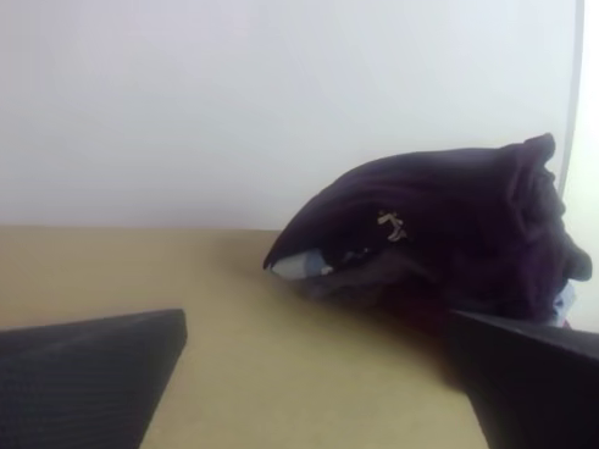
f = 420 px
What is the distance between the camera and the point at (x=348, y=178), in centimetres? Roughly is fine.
37 centimetres.
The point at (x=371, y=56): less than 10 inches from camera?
No.
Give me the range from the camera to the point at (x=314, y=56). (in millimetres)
605 millimetres.
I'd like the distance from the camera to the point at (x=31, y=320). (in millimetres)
328 millimetres.
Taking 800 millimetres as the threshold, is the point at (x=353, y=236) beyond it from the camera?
No.
